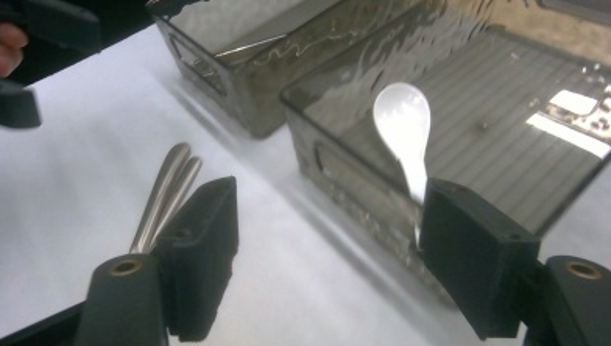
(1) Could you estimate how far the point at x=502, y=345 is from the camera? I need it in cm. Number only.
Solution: 18.1
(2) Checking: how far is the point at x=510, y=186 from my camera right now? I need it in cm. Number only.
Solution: 23.4
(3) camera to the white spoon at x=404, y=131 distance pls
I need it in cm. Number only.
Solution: 25.5
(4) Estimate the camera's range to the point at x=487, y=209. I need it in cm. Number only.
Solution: 8.2
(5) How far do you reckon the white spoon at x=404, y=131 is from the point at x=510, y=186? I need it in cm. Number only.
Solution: 8.1
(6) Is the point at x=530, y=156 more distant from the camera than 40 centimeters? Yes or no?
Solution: no
